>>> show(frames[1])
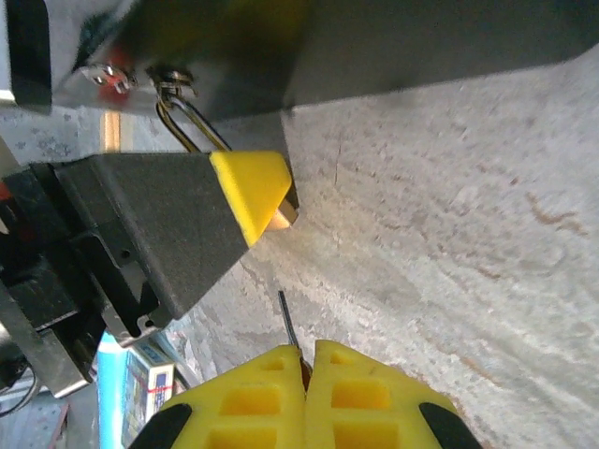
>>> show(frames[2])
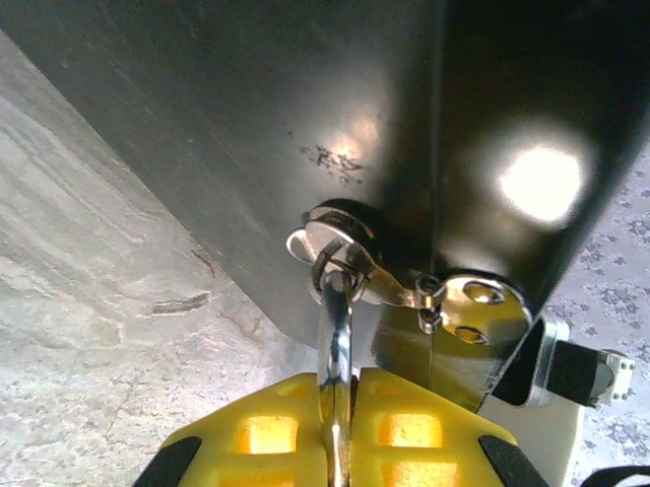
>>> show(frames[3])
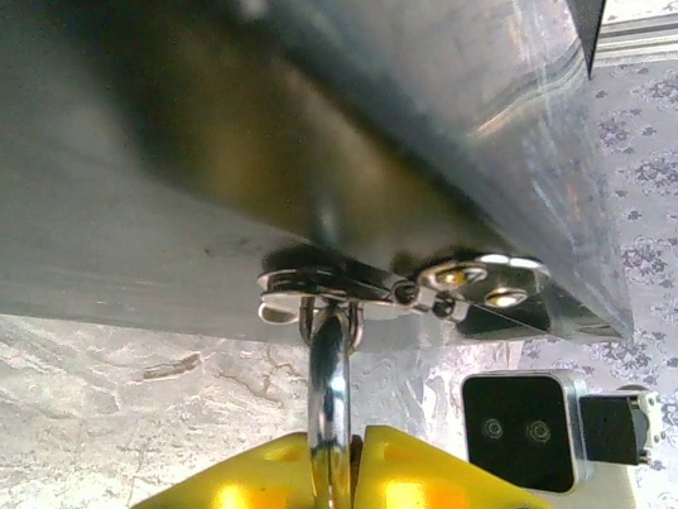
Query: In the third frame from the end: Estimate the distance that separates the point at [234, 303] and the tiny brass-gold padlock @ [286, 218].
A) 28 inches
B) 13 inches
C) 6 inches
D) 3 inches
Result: D
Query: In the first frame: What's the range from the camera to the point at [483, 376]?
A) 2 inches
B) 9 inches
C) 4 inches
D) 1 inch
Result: C
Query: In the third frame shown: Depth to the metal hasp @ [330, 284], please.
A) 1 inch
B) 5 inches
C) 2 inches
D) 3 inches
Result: D
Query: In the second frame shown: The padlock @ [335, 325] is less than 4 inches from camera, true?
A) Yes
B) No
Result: A
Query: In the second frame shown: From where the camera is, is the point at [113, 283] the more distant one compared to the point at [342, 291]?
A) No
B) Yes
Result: B
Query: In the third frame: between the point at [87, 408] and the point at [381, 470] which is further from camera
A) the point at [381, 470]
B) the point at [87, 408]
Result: B
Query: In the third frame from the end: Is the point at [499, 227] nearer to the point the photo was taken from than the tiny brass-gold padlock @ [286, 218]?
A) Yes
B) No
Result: A
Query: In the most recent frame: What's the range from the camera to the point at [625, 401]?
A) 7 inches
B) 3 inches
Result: A
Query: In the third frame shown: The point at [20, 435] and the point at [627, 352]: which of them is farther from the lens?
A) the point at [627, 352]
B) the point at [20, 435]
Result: A
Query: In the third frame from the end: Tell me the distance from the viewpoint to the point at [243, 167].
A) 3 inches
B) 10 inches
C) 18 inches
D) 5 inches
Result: D
